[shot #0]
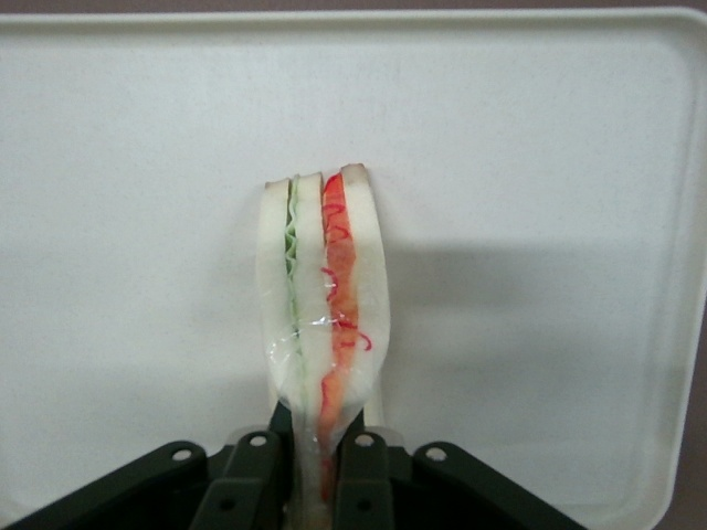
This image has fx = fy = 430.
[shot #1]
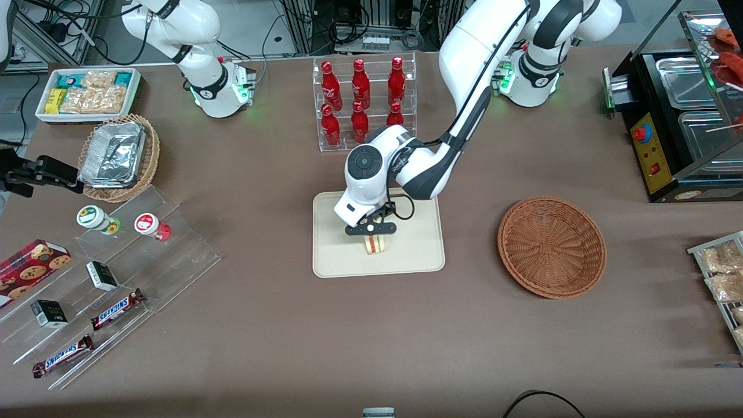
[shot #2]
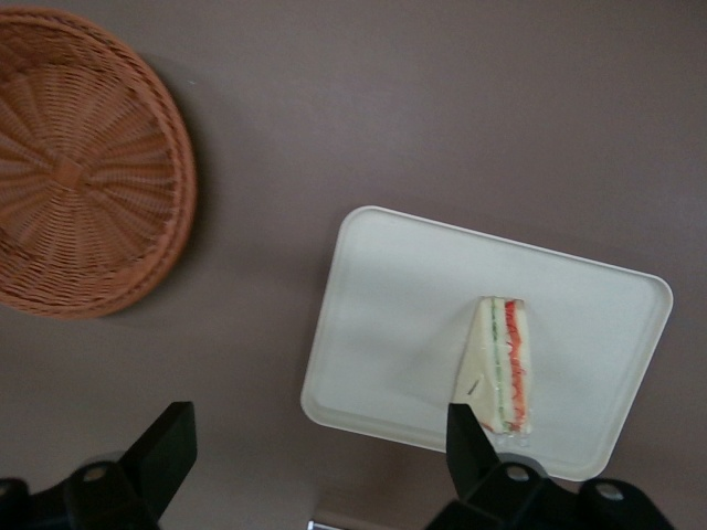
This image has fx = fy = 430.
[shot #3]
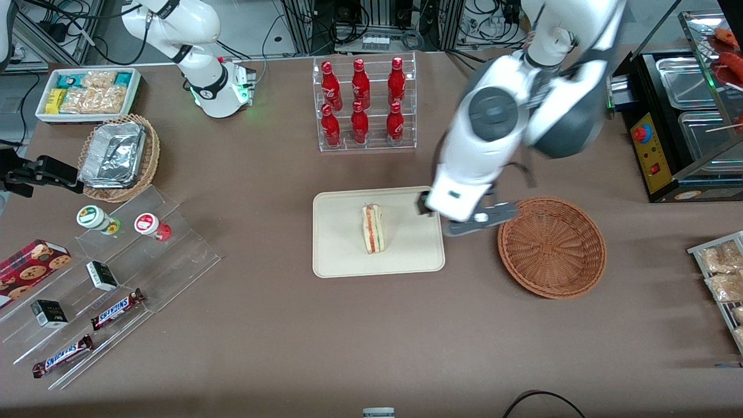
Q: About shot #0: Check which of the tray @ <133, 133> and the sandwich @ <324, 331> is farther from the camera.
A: That's the tray.
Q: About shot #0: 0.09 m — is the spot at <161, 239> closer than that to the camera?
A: no
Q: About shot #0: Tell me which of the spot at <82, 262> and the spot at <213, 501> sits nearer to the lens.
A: I'd say the spot at <213, 501>.
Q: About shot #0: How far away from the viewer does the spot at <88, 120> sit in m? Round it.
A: It's about 0.19 m away.
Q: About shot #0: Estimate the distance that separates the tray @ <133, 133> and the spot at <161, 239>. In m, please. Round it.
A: My estimate is 0.05 m.
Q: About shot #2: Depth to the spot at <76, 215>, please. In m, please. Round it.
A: Approximately 0.46 m.
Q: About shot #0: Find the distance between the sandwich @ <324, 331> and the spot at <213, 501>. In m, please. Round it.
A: It's about 0.06 m.
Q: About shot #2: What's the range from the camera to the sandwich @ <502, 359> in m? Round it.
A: 0.44 m.
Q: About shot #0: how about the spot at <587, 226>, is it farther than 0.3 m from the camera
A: no
